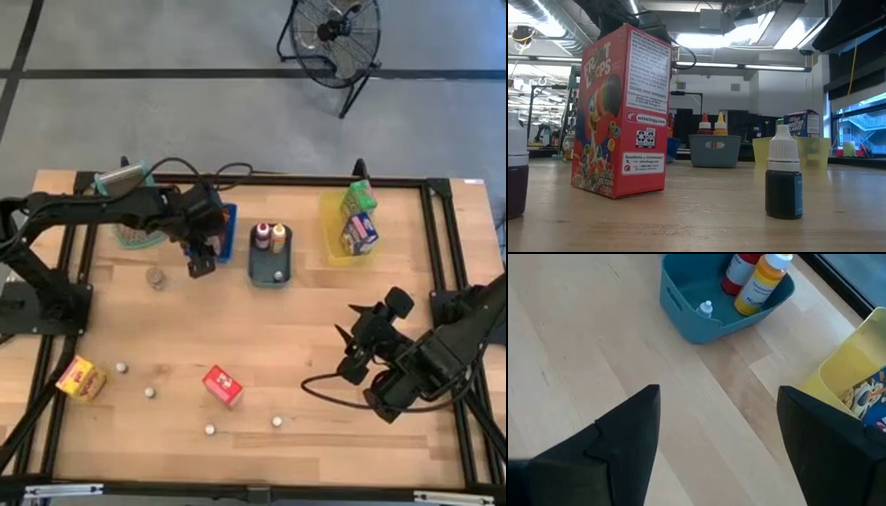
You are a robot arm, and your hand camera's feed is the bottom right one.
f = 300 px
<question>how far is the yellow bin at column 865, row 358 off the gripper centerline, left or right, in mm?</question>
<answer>220 millimetres to the right or so.</answer>
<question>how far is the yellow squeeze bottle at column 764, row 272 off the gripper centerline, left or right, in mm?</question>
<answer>69 millimetres to the right or so.</answer>
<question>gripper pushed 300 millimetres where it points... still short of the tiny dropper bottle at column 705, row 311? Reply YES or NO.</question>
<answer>NO</answer>
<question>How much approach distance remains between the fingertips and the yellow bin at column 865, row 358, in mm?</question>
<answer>Something like 284 millimetres.</answer>
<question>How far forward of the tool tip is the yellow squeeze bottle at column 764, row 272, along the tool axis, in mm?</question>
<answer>The yellow squeeze bottle at column 764, row 272: 256 millimetres.</answer>
